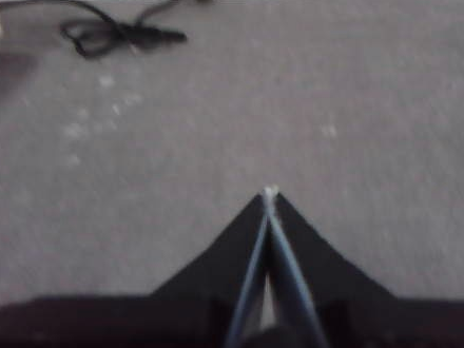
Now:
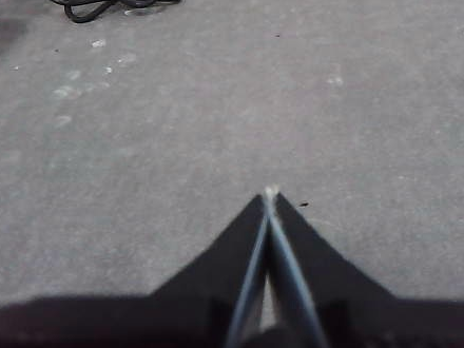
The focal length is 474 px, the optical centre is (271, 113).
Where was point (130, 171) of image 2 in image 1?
[134, 216]
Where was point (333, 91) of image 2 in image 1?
[327, 141]
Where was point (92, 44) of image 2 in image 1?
[100, 82]
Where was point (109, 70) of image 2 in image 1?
[115, 109]
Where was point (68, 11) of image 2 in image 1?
[77, 46]
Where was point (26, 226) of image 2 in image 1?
[37, 268]
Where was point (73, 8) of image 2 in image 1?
[82, 44]
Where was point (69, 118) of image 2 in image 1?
[77, 159]
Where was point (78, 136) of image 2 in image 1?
[86, 178]
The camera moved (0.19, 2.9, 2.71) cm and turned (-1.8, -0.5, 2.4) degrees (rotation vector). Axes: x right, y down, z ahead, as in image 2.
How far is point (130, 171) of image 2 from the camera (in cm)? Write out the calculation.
Match in image 1: (134, 216)
Lens distortion: small
With the camera's turn undone = (134, 216) rotated by (1.8, 0.5, -2.4) degrees = (143, 206)
Disparity in y = 206 - 171 = 35 px
Pixels from centre = 206 - 113 = 93 px
Depth = (focal length × move down - pixels from centre × move ahead) / disparity = (474 × 2.9 - 93 × 2.71) / 35 = (1374.6 - 252.03) / 35 = 1122.57 / 35 = 32.1 cm
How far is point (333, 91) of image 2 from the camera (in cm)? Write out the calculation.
Match in image 1: (327, 141)
Lens distortion: small
With the camera's turn undone = (327, 141) rotated by (1.8, 0.5, -2.4) degrees = (332, 124)
Disparity in y = 124 - 91 = 33 px
Pixels from centre = 124 - 113 = 11 px
Depth = (focal length × move down - pixels from centre × move ahead) / disparity = (474 × 2.9 - 11 × 2.71) / 33 = (1374.6 - 29.81) / 33 = 1344.79 / 33 = 40.8 cm
